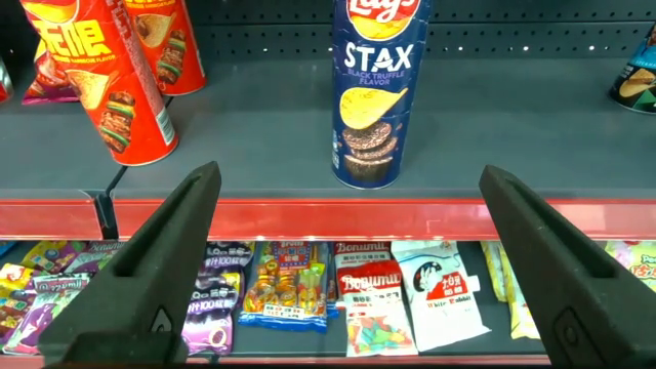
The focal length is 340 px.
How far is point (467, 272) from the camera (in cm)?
68.7
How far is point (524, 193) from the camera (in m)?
0.105
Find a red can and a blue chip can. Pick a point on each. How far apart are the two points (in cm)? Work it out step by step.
Red can: at (85, 31), depth ~ 25.0 cm
Blue chip can: at (633, 86), depth ~ 39.2 cm
Offset across the image ~ 54.2 cm
Depth offset = 39.2 - 25.0 = 14.2 cm
Total distance = sqrt(offset across the image**2 + depth offset**2) = sqrt(54.2**2 + 14.2**2) = 56.0 cm
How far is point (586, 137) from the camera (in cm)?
36.0
